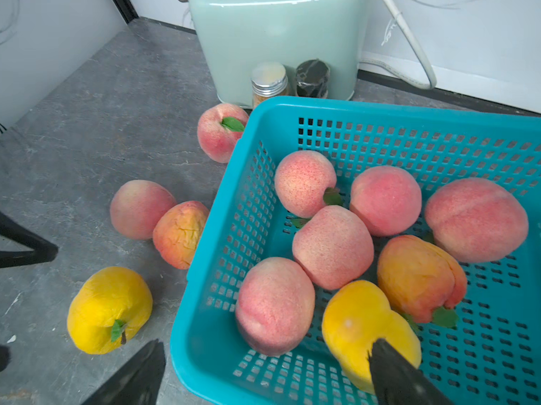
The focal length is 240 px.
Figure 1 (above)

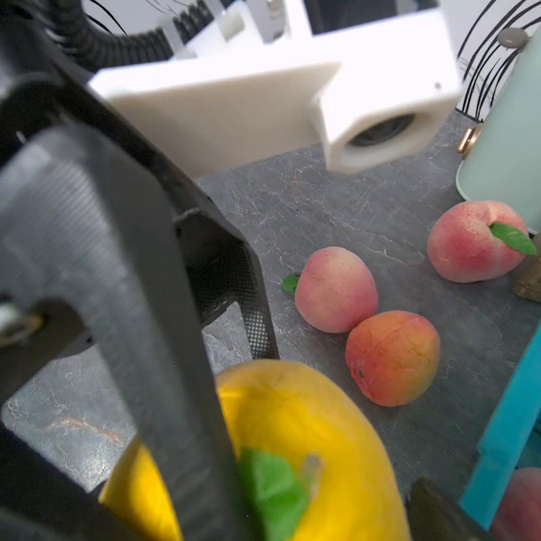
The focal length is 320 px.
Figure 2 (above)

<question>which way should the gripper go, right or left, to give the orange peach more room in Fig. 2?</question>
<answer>left</answer>
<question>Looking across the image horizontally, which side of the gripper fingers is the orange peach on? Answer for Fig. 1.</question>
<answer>left</answer>
